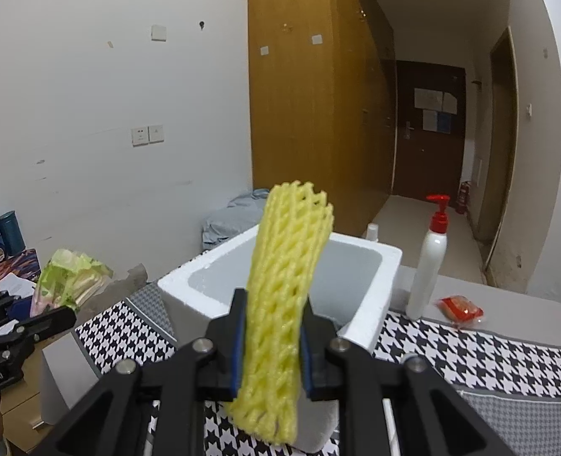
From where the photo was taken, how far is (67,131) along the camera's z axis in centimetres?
68.6

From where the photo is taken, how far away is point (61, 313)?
126mm

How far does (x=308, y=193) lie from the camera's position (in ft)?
0.42

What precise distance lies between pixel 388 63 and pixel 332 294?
10.627 feet

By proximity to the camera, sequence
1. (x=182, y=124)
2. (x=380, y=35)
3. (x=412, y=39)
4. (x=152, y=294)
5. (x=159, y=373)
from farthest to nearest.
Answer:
(x=412, y=39) > (x=380, y=35) > (x=182, y=124) > (x=152, y=294) > (x=159, y=373)

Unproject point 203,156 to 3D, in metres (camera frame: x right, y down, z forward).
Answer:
(-0.424, -0.399, 1.338)

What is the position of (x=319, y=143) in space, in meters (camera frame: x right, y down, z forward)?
(0.224, -0.487, 1.410)

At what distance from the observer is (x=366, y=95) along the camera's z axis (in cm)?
179.4

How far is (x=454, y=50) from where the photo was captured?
228.2 cm

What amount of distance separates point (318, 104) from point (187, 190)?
87.0 cm

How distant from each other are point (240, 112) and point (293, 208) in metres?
1.57

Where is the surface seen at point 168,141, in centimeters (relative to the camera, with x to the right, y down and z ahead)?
(-54.6, -42.4, 112.2)

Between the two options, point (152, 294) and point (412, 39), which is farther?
point (412, 39)

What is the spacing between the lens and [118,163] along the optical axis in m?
0.93

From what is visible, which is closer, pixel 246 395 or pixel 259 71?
pixel 246 395

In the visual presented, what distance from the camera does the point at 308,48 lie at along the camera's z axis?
120.4cm

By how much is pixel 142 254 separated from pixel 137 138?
563 millimetres

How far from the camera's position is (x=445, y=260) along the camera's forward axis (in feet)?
6.29

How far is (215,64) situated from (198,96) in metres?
0.24

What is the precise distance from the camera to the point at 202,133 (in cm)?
129.3

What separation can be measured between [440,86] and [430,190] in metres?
1.55

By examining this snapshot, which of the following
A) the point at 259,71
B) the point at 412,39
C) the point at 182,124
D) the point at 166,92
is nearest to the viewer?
the point at 166,92

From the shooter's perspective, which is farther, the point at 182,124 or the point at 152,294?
the point at 182,124
